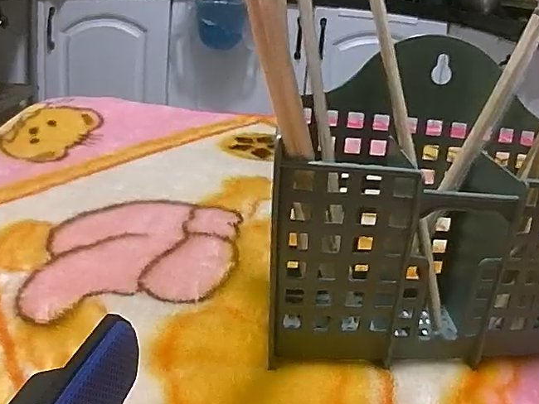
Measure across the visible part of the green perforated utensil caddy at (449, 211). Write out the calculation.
Real size ~ 17.5 cm
Opposite edges: (449, 37), (449, 358)
Apparent size = 358 - 37 = 321 px
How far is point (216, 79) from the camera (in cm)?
144.7
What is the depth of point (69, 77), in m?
1.371
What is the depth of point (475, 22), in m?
1.280
